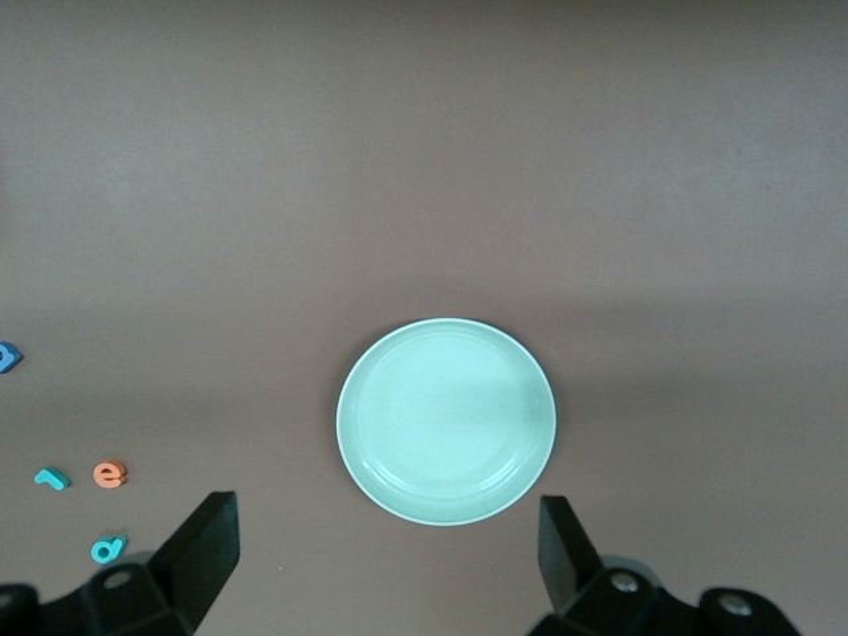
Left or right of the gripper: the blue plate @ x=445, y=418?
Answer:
right
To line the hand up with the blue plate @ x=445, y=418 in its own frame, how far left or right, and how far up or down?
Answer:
right: 31mm; down: 69mm
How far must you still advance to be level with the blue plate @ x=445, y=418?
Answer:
313mm
